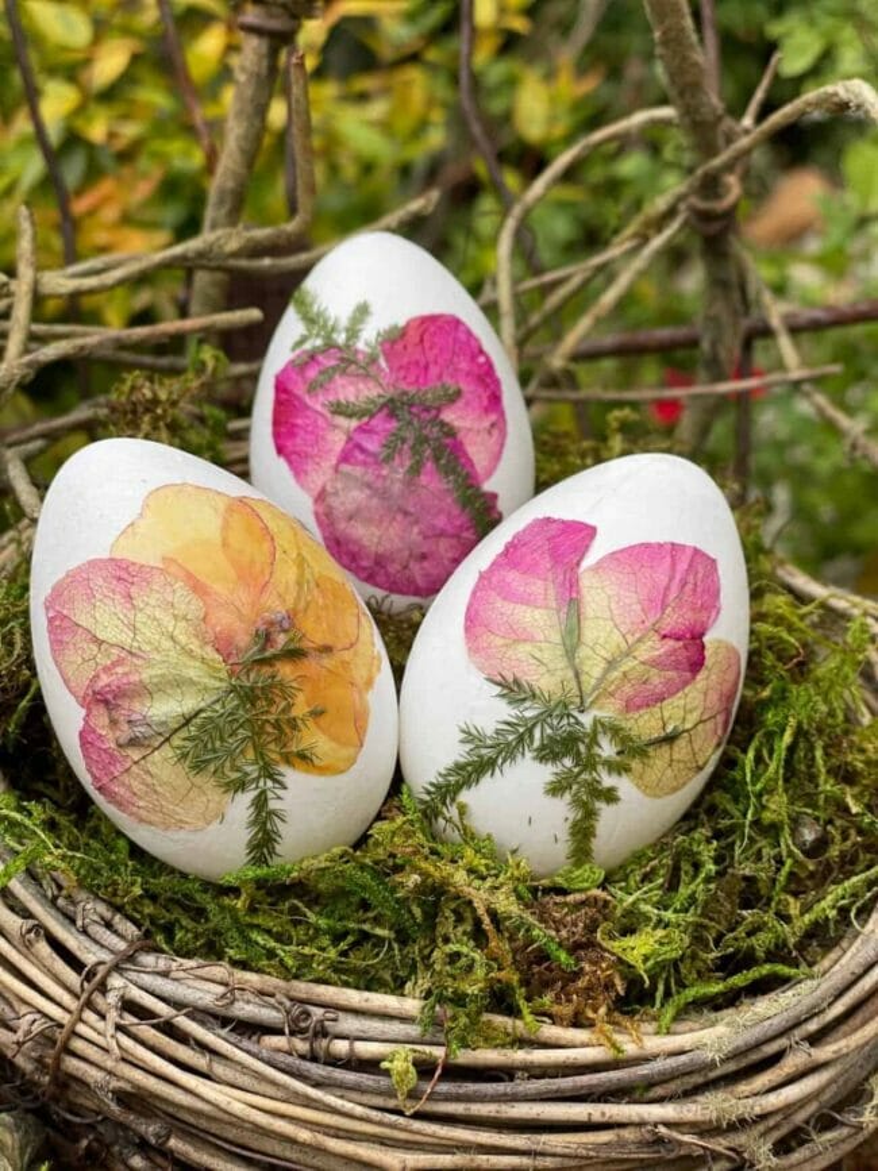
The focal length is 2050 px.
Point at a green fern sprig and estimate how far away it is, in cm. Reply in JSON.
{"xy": [400, 405], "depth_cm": 29.3}
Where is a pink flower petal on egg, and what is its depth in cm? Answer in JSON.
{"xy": [378, 486], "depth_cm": 29.2}
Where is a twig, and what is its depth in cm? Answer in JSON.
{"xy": [686, 389], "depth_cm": 33.4}
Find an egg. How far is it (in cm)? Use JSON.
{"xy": [205, 662], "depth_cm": 26.0}
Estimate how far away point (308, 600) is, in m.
0.268
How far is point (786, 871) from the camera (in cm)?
27.7
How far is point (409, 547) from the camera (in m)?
0.294
